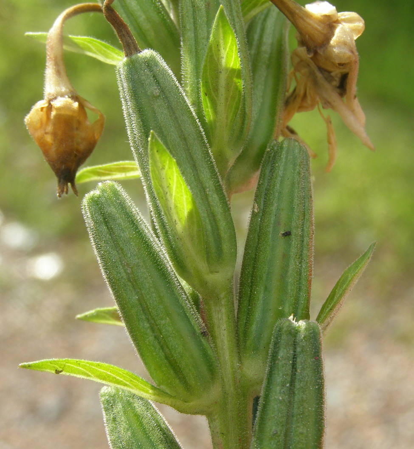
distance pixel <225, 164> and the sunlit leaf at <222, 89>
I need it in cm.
0.9 centimetres

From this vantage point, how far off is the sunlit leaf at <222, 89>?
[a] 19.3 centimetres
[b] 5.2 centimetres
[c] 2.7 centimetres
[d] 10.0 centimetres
[d]

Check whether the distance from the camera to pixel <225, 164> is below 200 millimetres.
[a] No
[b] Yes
[b]

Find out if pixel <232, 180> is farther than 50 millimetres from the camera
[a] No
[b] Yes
[b]

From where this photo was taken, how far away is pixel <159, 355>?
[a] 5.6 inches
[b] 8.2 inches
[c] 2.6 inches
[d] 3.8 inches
[d]

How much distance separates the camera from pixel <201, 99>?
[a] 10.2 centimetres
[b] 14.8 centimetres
[a]

